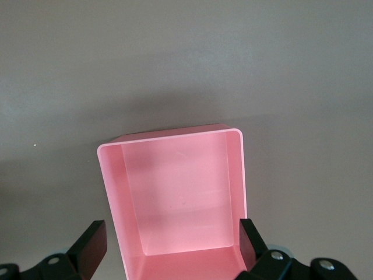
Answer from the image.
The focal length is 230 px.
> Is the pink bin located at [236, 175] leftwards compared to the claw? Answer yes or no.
no
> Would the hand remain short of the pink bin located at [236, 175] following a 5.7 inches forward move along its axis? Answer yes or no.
yes
